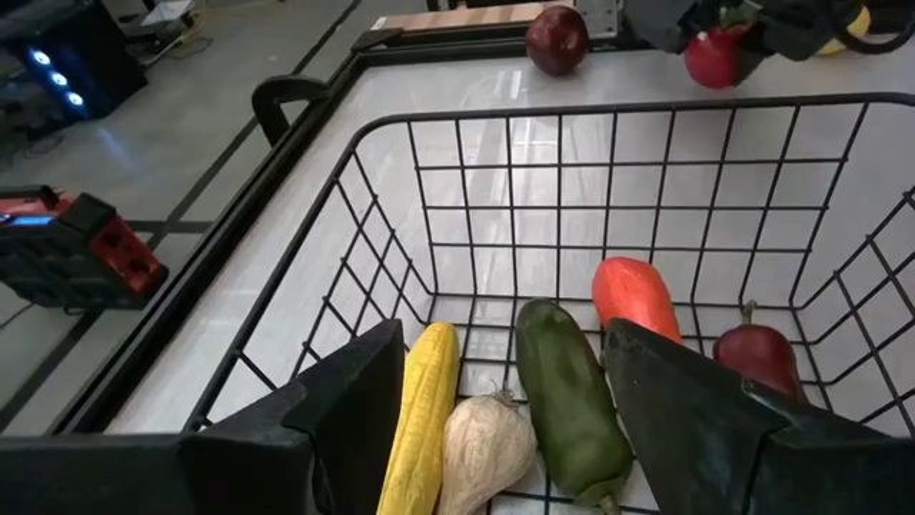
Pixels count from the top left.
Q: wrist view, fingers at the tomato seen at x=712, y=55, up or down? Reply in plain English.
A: Up, in the camera frame.
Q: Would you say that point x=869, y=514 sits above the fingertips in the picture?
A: No.
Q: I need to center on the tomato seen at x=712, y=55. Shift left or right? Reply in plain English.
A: I'd say right.
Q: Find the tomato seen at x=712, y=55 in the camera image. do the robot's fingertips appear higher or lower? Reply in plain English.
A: In the camera image, the robot's fingertips appear lower than the tomato seen at x=712, y=55.
